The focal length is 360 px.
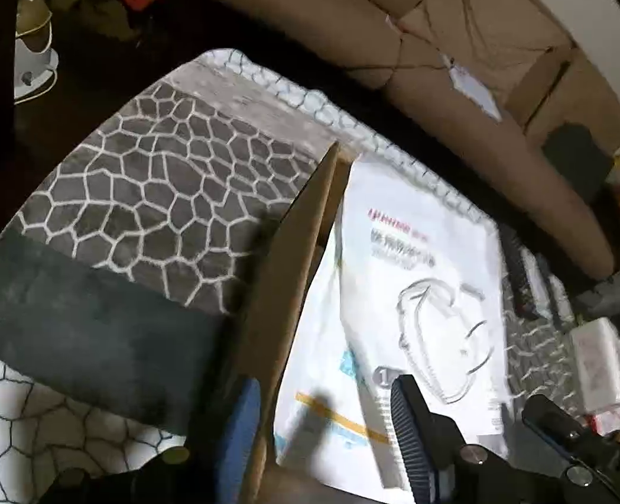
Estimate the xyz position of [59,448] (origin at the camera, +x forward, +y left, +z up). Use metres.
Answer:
(0.161, 0.157, -0.114)

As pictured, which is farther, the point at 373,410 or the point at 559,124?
the point at 559,124

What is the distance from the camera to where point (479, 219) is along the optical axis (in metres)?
0.577

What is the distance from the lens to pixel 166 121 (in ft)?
1.112

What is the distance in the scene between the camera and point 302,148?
421mm

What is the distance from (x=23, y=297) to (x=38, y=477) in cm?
12.0

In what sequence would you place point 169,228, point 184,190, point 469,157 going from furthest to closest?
point 469,157 → point 184,190 → point 169,228

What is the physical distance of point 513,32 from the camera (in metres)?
1.042

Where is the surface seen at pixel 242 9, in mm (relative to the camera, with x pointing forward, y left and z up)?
(784, 178, 632)

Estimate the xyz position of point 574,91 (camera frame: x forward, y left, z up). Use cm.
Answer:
(114.1, -109.7, 72.2)

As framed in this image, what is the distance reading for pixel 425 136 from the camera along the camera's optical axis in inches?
37.33

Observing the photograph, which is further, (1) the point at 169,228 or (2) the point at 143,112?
(2) the point at 143,112

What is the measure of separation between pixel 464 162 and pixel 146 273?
0.946 metres

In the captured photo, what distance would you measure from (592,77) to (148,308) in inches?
69.59

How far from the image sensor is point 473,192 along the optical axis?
3.378 ft

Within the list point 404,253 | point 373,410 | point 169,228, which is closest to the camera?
point 373,410

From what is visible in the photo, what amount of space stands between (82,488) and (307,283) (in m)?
0.132

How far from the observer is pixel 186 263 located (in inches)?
10.84

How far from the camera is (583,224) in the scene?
1119 mm

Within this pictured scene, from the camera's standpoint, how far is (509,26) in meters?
1.031

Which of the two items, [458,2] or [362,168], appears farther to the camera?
[458,2]

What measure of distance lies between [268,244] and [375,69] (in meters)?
0.739

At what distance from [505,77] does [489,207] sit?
0.574m
